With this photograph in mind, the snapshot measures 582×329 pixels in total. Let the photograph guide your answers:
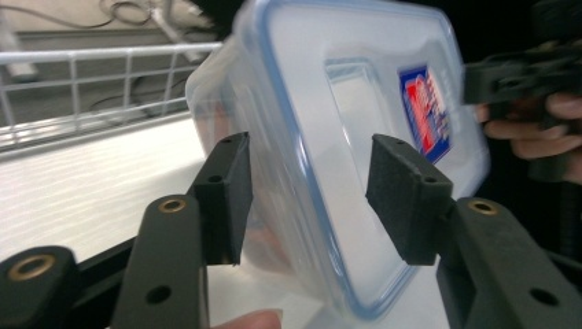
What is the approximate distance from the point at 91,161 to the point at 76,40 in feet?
5.312

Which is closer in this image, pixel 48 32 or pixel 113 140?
pixel 113 140

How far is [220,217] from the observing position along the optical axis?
0.257 ft

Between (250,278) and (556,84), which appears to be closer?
(250,278)

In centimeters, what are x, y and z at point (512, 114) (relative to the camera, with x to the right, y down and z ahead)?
(18.8, -4.3, 25.0)

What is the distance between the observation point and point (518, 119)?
0.246 metres

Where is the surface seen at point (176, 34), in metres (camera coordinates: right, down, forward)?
(-0.654, -0.741, 1.689)

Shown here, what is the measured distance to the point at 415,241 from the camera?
0.083 m

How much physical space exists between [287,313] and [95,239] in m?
0.099

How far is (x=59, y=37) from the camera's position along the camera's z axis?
1.342 meters

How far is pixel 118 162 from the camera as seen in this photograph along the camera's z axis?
6.45 inches

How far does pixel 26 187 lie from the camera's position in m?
0.137

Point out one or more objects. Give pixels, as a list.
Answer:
- container (330, 103)

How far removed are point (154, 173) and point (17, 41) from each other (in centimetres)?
154.5

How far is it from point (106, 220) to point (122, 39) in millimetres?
1715

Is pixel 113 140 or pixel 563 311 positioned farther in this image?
pixel 113 140

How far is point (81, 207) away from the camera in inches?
5.57

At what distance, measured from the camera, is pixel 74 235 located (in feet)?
0.437
